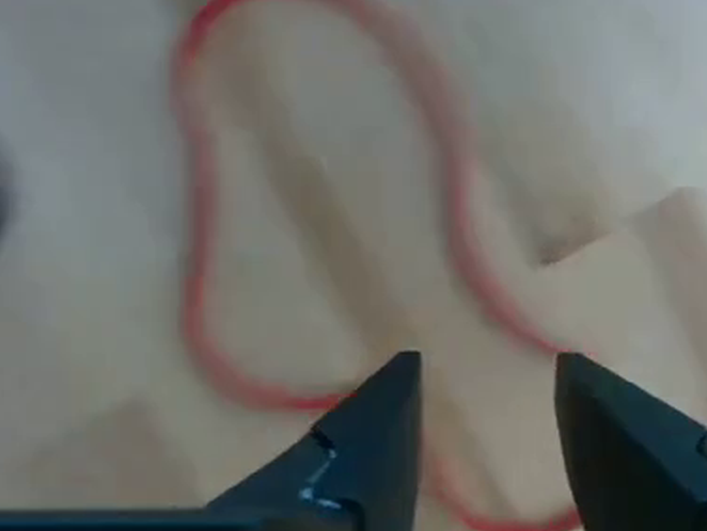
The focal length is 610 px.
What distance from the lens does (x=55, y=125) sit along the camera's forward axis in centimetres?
12.9

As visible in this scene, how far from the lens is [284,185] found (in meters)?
0.133

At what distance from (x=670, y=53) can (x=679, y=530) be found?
0.386 feet

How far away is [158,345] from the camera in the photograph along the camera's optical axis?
13.2 centimetres

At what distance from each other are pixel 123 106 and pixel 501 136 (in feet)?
0.258

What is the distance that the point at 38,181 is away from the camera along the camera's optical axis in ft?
0.425

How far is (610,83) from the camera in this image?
5.37 inches

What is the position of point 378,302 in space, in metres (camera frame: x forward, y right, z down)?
(0.135, 0.006, 0.008)

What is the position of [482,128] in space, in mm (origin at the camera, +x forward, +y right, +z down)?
(135, 29, -31)

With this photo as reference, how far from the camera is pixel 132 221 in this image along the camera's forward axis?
13.1cm

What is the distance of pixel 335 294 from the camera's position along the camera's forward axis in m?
0.134

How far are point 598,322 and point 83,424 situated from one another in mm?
115

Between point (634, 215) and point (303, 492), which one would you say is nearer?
point (303, 492)

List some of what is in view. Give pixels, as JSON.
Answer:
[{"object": "red rubber band", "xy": [222, 228]}]

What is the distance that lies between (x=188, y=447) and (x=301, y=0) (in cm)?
9.6

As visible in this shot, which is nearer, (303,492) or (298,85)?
(303,492)

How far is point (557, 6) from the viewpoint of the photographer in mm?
135
